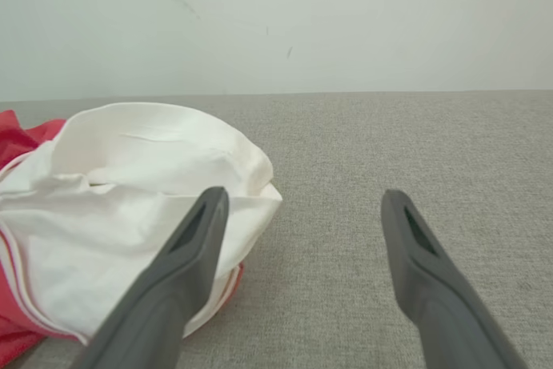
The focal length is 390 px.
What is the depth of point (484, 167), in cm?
28.3
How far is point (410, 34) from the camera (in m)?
0.584
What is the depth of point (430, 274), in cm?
7.8
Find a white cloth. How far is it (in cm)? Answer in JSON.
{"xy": [84, 205], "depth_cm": 15.7}
